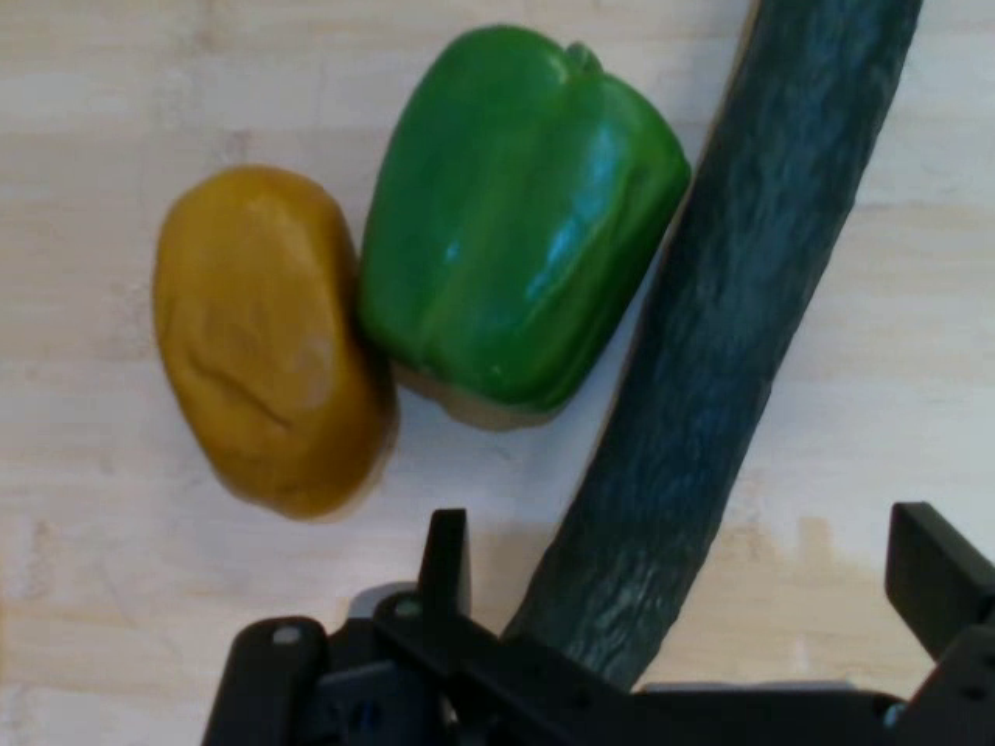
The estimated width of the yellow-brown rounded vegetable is 4.4 centimeters.
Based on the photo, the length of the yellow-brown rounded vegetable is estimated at 8.6 centimeters.
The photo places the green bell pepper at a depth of 20.1 centimeters.
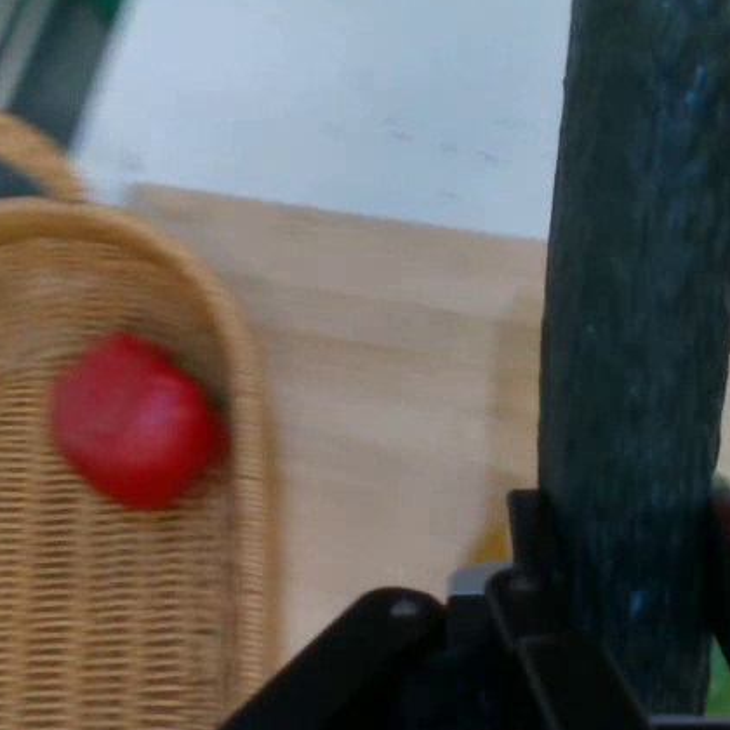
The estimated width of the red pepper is 7.5 centimeters.
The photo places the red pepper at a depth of 44.4 centimeters.
